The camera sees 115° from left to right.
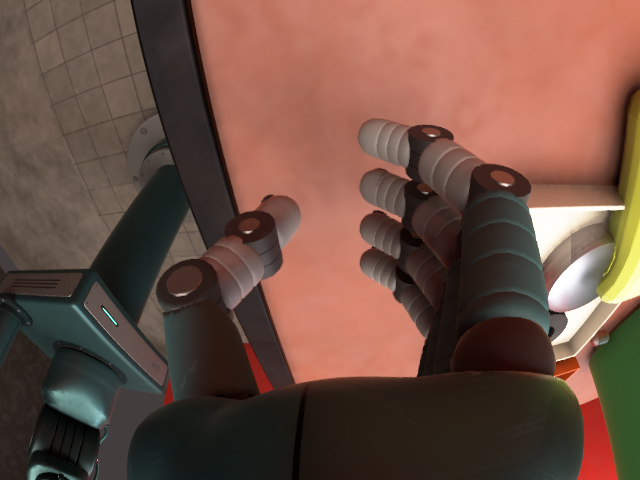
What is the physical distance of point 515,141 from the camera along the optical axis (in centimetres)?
16.6

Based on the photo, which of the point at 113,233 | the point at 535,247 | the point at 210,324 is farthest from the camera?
the point at 113,233

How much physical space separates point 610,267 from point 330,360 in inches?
11.78

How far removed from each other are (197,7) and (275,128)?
78 mm

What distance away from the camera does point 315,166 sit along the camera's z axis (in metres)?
0.181

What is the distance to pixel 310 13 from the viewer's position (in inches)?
4.90

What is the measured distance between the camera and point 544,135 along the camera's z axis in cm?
16.1

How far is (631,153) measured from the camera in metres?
0.139

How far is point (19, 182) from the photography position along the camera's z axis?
108.7 centimetres

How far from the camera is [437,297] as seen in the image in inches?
4.41

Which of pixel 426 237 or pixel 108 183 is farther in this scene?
pixel 108 183

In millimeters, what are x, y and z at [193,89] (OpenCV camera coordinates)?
(-64, -76, 140)

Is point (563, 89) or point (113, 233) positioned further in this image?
point (113, 233)

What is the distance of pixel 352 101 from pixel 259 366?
6.128ft

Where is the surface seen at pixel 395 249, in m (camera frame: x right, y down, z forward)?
(0.032, 0.004, 0.135)

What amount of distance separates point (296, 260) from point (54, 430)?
0.536 m

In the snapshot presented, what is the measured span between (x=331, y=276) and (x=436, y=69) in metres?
0.162

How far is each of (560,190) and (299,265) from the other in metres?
0.199

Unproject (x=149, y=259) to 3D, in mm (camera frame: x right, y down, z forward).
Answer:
(-413, 47, 699)

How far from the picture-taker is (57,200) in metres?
1.175

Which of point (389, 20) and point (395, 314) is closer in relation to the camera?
point (389, 20)

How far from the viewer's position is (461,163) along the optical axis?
8.4 cm

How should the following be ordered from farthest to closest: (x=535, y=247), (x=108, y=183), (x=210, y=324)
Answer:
(x=108, y=183) → (x=210, y=324) → (x=535, y=247)
